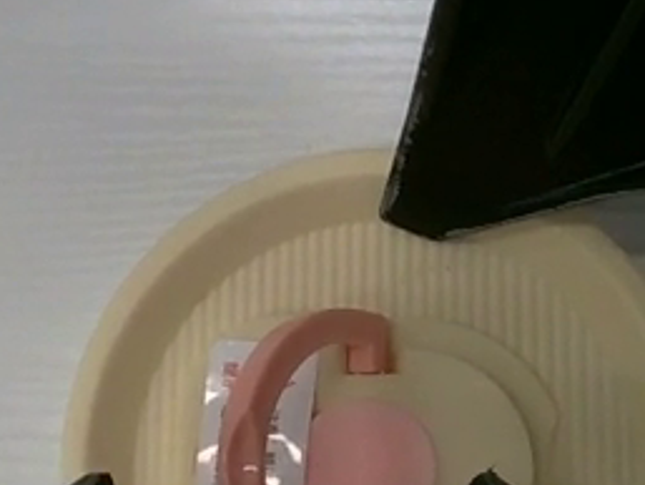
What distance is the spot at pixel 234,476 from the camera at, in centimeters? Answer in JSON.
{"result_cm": 16.4}

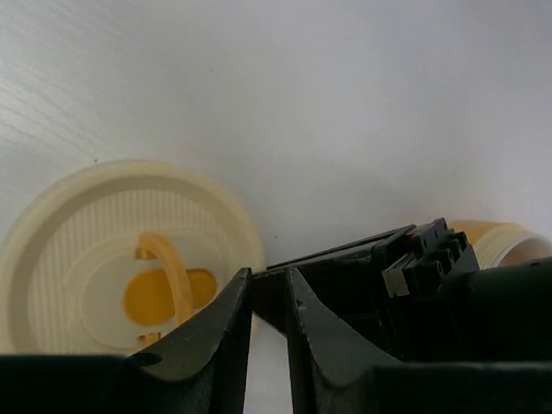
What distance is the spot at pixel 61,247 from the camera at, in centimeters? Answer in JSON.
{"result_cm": 16.3}

